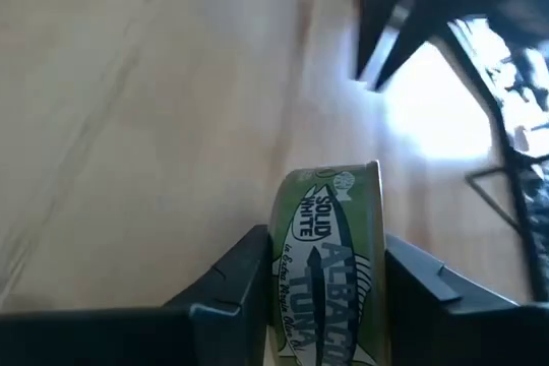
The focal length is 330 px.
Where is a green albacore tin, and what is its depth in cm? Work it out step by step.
Pixel: (328, 269)
Edge pixels: (272, 269), (383, 263)
Apparent size = √((383 − 272)² + (269 − 263)²) = 111 px
Actual size ≈ 2.8 cm
Depth = focal length × actual size / apparent size = 330 × 2.8 / 111 = 8.3 cm
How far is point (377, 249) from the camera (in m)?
0.081
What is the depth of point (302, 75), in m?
0.222
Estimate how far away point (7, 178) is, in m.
0.097
